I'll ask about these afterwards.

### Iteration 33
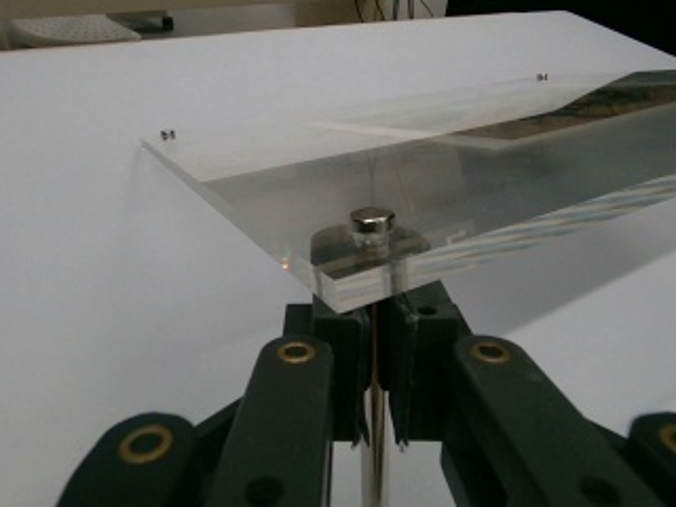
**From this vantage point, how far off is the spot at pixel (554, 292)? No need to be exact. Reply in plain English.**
The camera sees the spot at pixel (554, 292) at a depth of 22 centimeters.

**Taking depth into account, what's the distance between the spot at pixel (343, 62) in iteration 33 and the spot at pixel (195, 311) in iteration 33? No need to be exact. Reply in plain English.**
The real-world distance between the spot at pixel (343, 62) in iteration 33 and the spot at pixel (195, 311) in iteration 33 is approximately 28 centimeters.

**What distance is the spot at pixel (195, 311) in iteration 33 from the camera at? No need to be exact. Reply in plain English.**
The distance from the camera to the spot at pixel (195, 311) in iteration 33 is 19 centimeters.


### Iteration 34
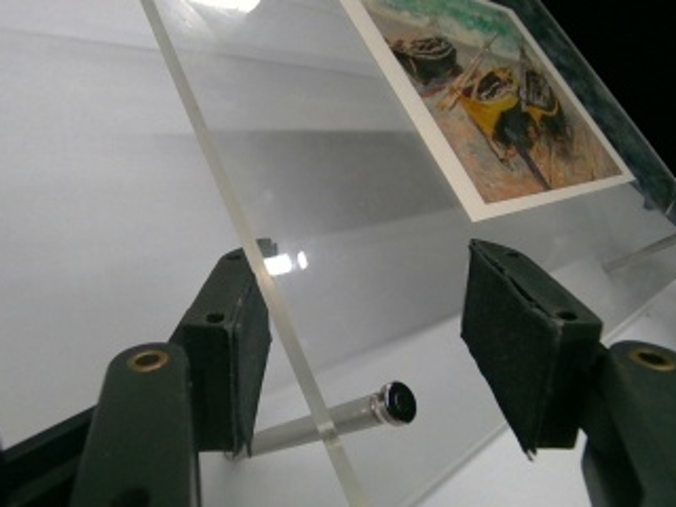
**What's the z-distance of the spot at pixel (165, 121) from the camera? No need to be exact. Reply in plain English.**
The spot at pixel (165, 121) lies at roughly 21 centimeters from the camera.

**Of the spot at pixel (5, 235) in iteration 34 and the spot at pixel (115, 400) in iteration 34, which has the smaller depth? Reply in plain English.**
For the spot at pixel (5, 235) in iteration 34 versus the spot at pixel (115, 400) in iteration 34, closer to the camera is the spot at pixel (115, 400) in iteration 34.

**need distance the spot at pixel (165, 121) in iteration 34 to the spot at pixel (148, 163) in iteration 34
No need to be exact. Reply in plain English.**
The spot at pixel (148, 163) in iteration 34 lies at a distance from the spot at pixel (165, 121) in iteration 34 of about 3 centimeters.

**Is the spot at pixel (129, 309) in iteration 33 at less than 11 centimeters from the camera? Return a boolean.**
False

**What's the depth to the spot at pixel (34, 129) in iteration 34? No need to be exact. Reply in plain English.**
Measured from the camera, the spot at pixel (34, 129) in iteration 34 is 17 centimeters away.

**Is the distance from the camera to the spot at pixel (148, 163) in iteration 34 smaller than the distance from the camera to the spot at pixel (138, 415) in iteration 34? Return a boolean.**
False

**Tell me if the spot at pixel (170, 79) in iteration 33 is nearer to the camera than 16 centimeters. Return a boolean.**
False

